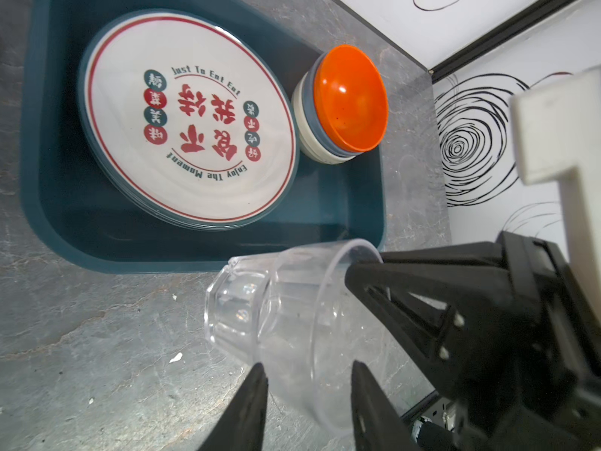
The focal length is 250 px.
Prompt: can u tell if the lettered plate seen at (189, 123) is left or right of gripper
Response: Going by the photo, left.

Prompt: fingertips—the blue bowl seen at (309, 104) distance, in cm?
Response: The gap is 26.7 cm.

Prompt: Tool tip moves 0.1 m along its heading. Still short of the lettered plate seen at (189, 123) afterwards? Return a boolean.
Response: true

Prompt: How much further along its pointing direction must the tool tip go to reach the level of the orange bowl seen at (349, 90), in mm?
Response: 302 mm from the fingertips.

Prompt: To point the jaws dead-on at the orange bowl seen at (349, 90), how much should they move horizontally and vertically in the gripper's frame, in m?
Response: You'd move 0.054 m to the right and 0.092 m up.

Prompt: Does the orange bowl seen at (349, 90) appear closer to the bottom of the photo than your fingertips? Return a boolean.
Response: False.

